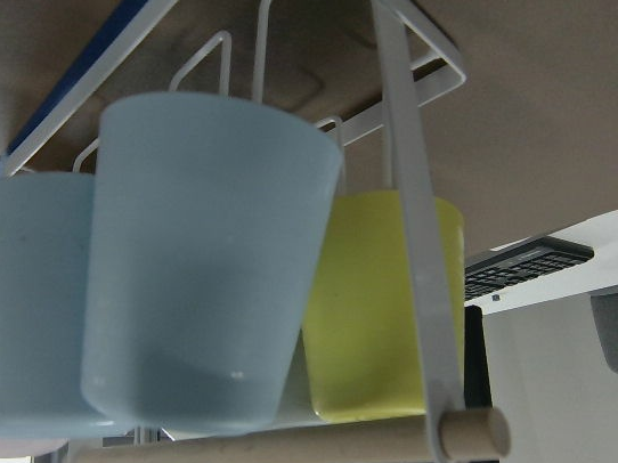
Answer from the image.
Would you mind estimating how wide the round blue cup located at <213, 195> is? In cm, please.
6.3 cm.

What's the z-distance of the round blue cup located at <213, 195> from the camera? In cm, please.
13.1 cm.

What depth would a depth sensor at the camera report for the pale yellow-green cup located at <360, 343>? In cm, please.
20.3 cm.

